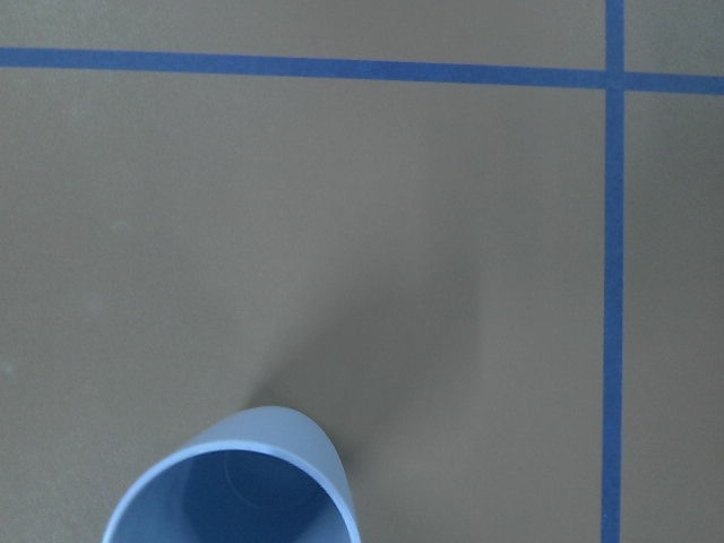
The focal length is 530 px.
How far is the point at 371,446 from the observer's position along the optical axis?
0.872ft

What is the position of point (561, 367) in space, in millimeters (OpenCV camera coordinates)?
(102, 48, 271)

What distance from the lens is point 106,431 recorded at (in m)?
0.261

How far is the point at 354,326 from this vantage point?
10.52 inches

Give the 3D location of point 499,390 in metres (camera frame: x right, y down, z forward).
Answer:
(0.070, 0.059, 0.269)

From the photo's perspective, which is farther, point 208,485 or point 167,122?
point 167,122

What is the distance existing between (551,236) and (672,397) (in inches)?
4.12

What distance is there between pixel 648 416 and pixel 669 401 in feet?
0.045

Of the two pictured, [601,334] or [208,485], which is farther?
[601,334]

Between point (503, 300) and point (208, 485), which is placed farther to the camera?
point (503, 300)

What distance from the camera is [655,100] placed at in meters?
0.277

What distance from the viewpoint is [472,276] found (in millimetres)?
271

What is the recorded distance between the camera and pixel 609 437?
27.1 cm

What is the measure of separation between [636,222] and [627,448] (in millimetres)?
117

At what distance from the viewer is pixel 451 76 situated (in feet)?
0.896

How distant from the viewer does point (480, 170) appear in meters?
0.272

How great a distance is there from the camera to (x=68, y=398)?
260mm

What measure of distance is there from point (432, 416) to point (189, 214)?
160 mm

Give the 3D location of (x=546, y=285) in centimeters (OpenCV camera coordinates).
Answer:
(9.5, 0.6, 27.2)

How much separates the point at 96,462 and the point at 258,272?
0.123m
